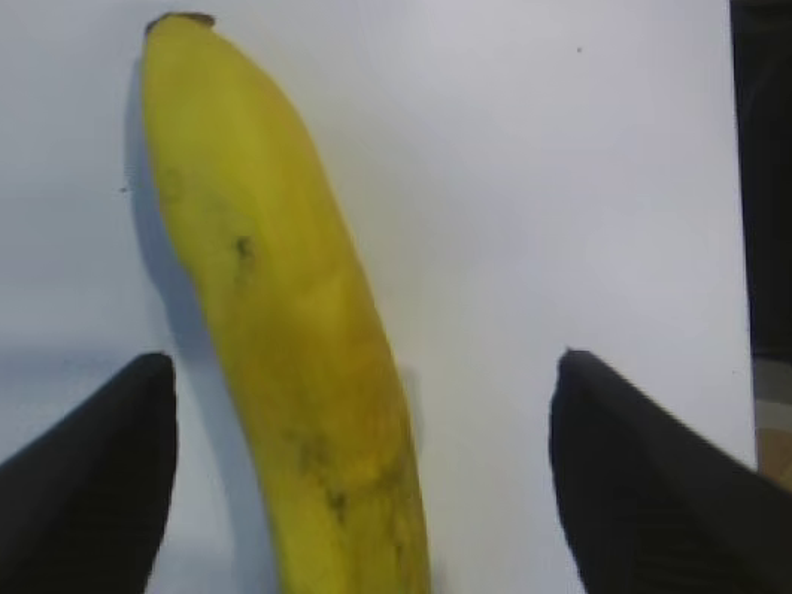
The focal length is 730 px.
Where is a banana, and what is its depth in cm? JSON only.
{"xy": [284, 324], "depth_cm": 13.3}
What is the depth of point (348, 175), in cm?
17.0
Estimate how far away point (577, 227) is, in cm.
17.7
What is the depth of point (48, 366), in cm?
16.5
